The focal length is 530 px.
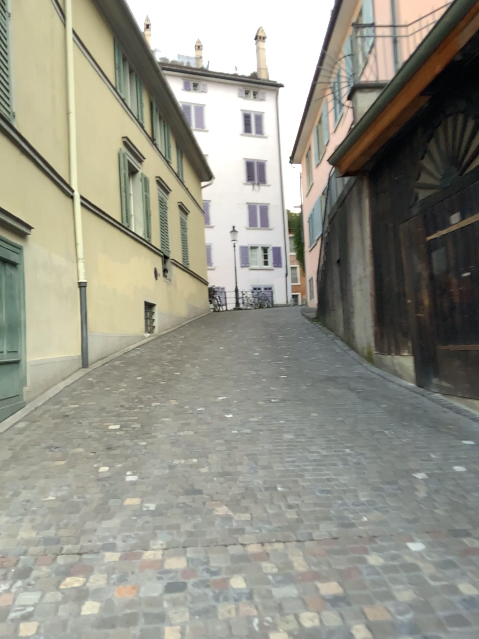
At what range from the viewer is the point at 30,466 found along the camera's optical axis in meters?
3.98

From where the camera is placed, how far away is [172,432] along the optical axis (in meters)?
4.88

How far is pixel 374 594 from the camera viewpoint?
2.33m

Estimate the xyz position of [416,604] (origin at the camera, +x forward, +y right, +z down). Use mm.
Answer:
(2258, 751, 1221)

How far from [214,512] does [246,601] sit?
35.7 inches

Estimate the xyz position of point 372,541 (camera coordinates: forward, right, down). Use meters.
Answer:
(2.79, 0.69, 1.18)

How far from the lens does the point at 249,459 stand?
13.6 ft

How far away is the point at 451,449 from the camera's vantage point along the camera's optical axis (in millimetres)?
4281

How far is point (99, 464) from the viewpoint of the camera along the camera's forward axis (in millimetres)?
4016

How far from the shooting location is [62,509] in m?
3.24

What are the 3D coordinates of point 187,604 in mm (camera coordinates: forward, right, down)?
(2295, -231, 1241)

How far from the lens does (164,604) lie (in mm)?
2297

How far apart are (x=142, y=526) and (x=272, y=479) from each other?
1054 mm

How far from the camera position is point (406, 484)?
11.7ft
